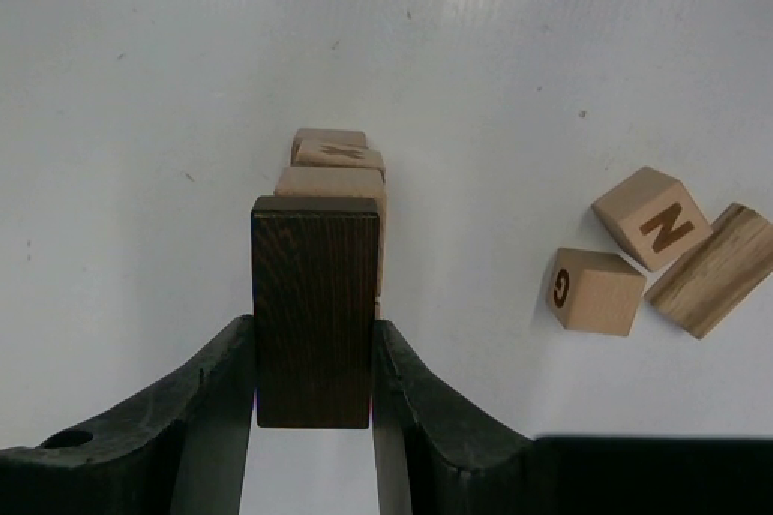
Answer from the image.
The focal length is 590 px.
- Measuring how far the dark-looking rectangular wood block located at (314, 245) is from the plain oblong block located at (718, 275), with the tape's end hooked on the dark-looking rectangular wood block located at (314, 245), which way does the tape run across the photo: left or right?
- right
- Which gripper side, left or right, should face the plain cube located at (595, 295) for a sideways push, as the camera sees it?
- right
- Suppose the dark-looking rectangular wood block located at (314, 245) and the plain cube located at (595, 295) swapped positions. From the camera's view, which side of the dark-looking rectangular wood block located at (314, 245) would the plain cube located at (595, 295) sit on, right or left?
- left
